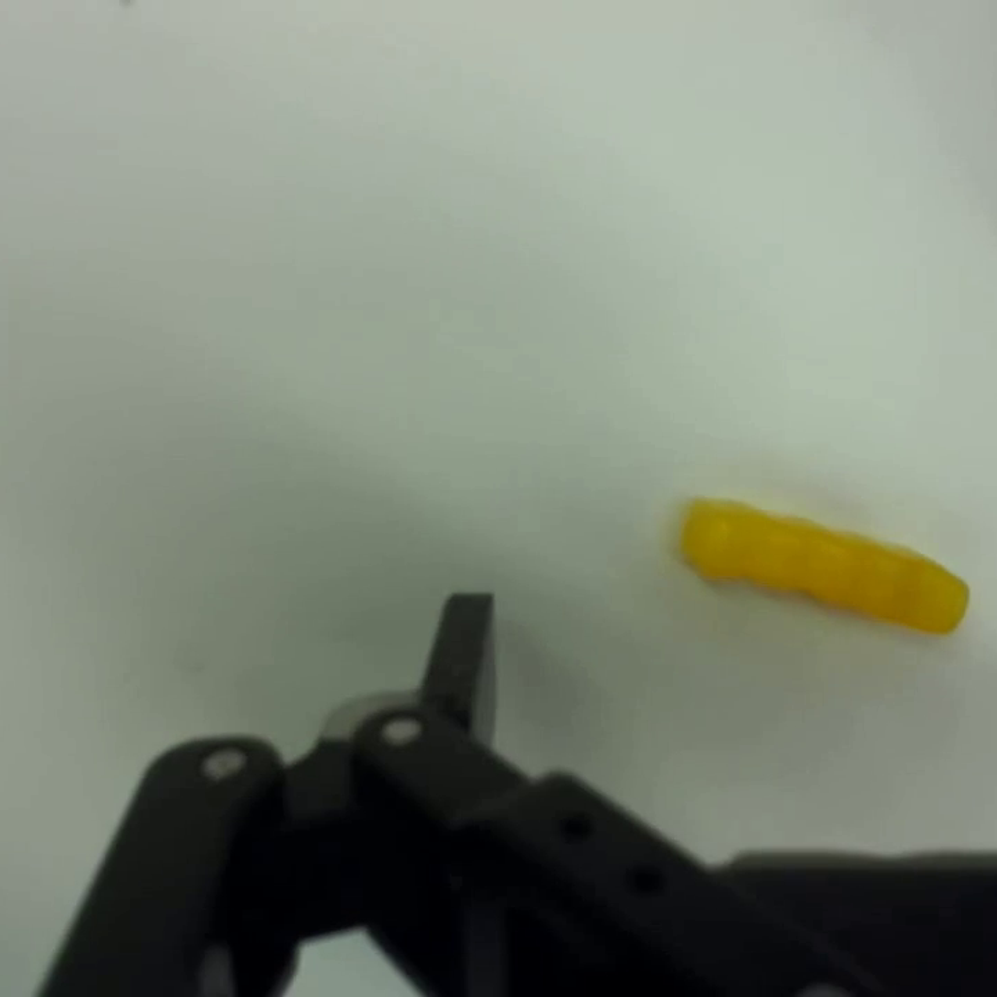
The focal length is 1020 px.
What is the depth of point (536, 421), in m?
0.175
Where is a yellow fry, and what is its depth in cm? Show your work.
Pixel: (823, 565)
Opposite edges: (679, 529), (968, 603)
Span in the image = √((968 − 679)² + (603 − 529)²) = 298 px
Physical span ≈ 5.5 cm
Depth = focal length × physical span / span in the image = 1020 × 5.5 / 298 = 18.8 cm
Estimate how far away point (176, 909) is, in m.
0.088
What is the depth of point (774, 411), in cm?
18.1
